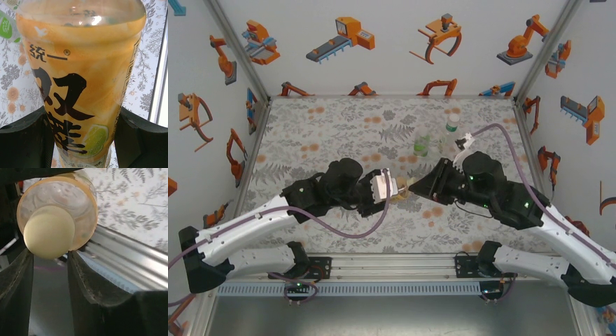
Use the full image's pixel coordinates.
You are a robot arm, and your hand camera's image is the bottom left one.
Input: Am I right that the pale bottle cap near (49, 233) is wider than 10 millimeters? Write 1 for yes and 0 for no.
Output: 1
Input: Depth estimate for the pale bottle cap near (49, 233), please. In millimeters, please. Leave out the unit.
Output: 131
